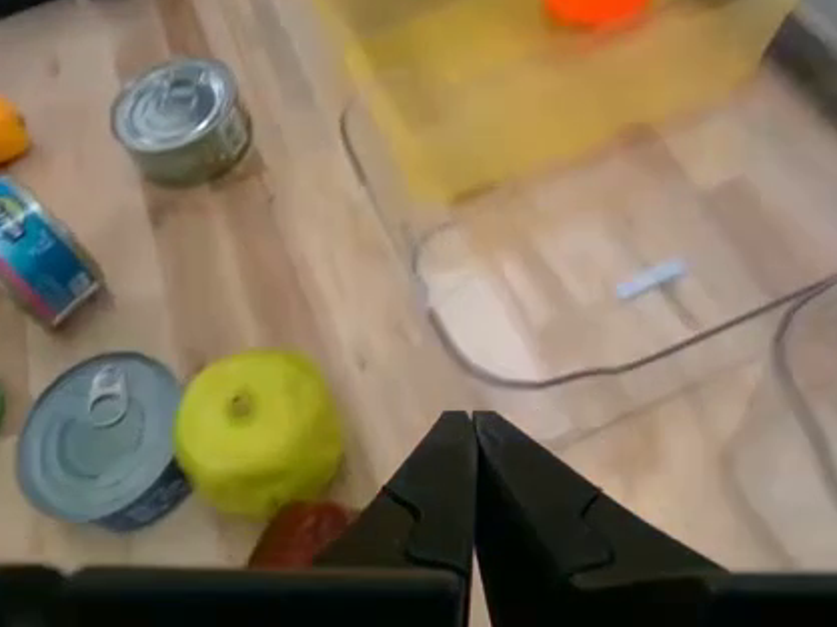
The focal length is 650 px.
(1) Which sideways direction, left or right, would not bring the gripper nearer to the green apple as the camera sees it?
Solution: Right
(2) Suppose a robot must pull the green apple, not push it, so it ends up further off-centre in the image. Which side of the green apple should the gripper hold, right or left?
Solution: Left
